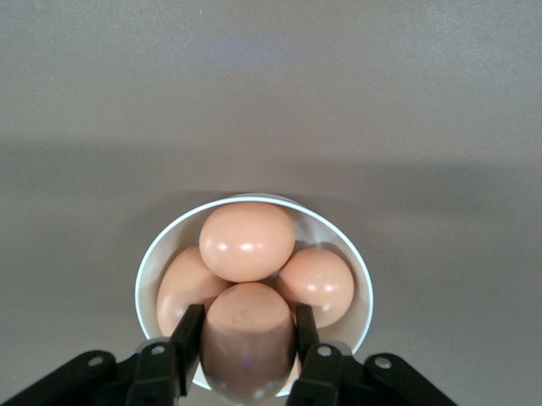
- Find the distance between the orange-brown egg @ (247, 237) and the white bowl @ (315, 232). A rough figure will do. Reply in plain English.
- In the real scene, the orange-brown egg @ (247, 237) and the white bowl @ (315, 232) are separated by 49 mm, point to point.
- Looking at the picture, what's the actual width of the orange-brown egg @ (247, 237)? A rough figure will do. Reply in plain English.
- The orange-brown egg @ (247, 237) is approximately 47 mm in width.
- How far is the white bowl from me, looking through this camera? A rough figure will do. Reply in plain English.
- Along the camera's viewing axis, the white bowl is 186 mm out.
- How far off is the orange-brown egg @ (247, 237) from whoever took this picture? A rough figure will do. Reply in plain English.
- From the look of it, the orange-brown egg @ (247, 237) is 152 mm from the camera.
